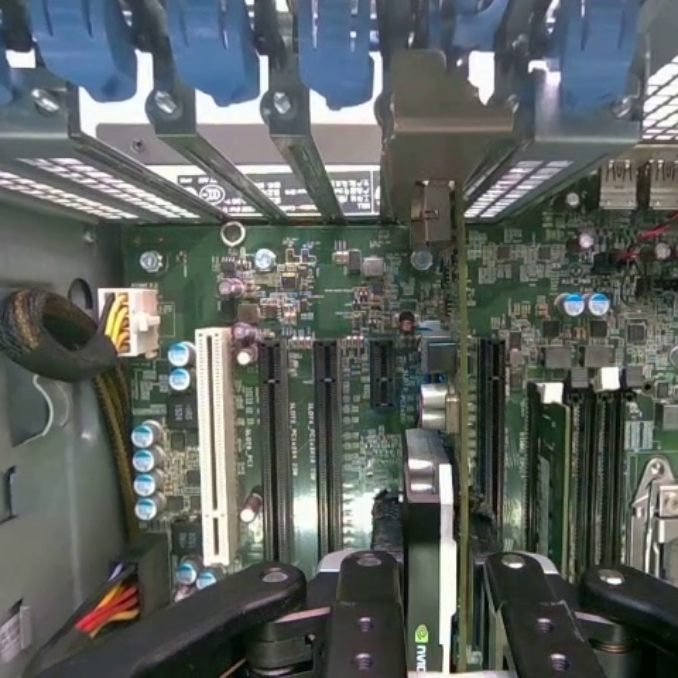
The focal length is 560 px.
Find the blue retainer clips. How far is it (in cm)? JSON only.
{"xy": [334, 50], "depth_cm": 8.6}
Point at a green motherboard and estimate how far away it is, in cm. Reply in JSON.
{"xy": [319, 283], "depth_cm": 20.8}
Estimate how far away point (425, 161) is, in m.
0.12
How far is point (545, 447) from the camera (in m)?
0.20
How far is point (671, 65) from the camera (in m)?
0.12
